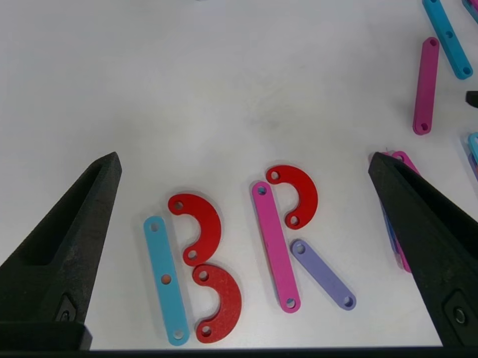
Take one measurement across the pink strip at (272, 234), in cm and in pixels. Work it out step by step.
True size ≈ 13.1 cm
Endpoints: (259, 182), (292, 312)
Apparent size = √((292 − 259)² + (312 − 182)²) = 134 px
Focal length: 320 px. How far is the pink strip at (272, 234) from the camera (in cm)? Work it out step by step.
Depth = focal length × true size / apparent size = 320 × 13.1 / 134 = 31.3 cm
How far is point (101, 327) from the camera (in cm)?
29.5
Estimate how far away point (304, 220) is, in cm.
33.1
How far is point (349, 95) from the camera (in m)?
0.370
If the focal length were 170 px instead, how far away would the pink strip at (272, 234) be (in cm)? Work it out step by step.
Depth = focal length × true size / apparent size = 170 × 13.1 / 134 = 16.6 cm
